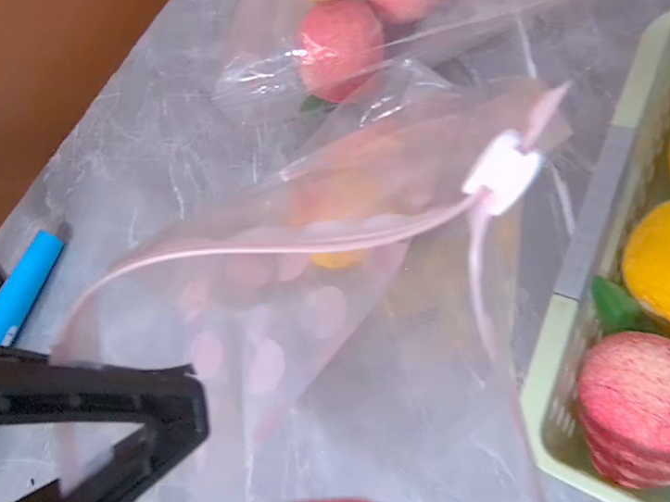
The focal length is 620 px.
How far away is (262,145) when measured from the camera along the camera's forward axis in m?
0.472

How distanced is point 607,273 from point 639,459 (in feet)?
0.258

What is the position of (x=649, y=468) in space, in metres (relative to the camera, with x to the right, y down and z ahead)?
(0.130, 0.083, 0.261)

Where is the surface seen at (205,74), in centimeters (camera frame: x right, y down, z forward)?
(-11.1, -14.2, 52.7)

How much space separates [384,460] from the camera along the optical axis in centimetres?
35.5

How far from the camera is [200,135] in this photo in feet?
1.652

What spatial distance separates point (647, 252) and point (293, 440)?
22.1cm

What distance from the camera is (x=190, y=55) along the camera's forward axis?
0.544 m

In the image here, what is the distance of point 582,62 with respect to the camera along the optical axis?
38.7cm

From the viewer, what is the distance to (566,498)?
31.3 cm

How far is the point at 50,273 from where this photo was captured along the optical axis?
51.7cm

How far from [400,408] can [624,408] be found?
0.132 m

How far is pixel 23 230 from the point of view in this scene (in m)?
0.552

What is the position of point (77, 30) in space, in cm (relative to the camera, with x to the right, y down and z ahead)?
(-24.3, -19.5, 58.1)

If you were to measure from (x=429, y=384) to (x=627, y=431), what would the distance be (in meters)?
0.119

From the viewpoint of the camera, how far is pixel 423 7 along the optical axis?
16.44 inches
